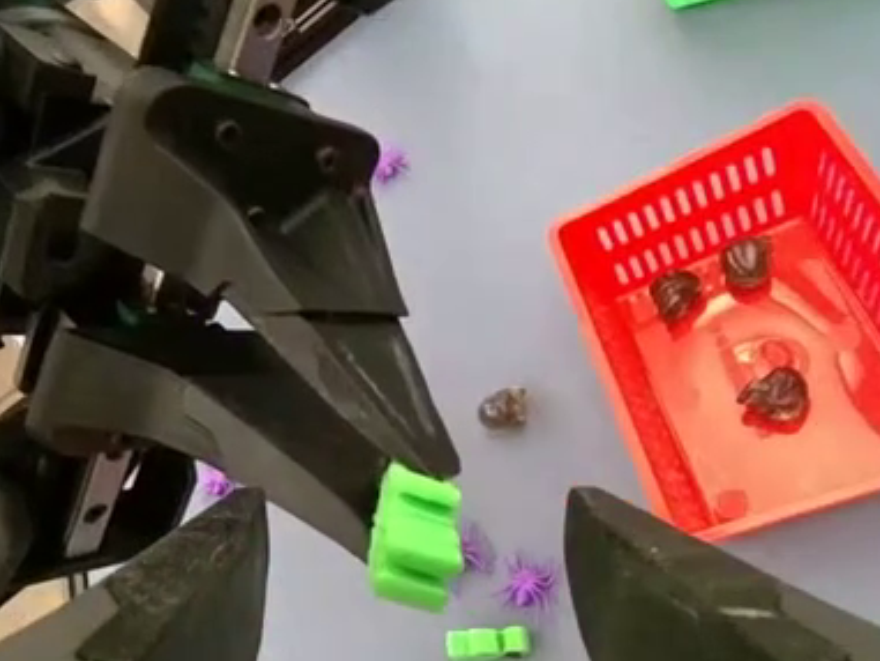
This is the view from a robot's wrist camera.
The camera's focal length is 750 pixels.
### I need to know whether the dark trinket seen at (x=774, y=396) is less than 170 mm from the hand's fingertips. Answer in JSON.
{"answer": false}

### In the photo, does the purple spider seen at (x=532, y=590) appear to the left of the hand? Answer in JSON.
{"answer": false}

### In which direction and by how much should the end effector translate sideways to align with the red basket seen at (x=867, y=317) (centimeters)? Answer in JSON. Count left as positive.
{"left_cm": -19}

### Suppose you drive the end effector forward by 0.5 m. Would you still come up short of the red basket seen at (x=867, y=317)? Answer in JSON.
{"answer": false}

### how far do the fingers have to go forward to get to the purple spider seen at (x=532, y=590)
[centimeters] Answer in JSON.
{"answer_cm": 18}

